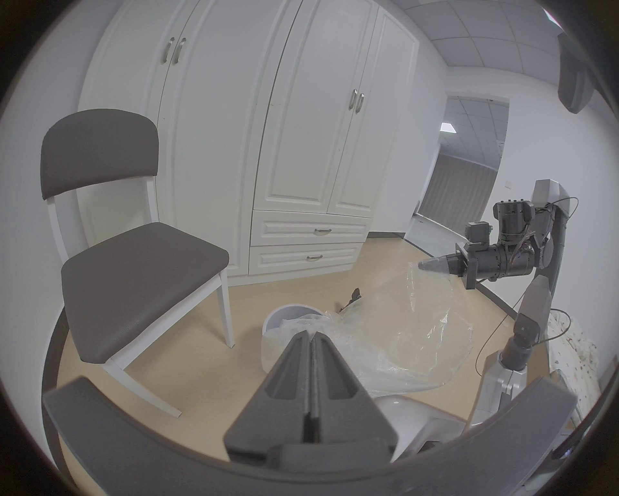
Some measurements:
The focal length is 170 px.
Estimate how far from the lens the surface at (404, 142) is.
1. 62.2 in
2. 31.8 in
1

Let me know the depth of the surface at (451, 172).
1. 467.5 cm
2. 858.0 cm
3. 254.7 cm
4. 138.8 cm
1

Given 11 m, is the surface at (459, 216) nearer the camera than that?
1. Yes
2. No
1

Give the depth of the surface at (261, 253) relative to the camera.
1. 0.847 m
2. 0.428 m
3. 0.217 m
1

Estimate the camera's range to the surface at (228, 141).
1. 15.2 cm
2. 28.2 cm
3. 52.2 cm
3

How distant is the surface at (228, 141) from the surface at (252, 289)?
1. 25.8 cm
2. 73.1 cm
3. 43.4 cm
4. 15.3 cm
2

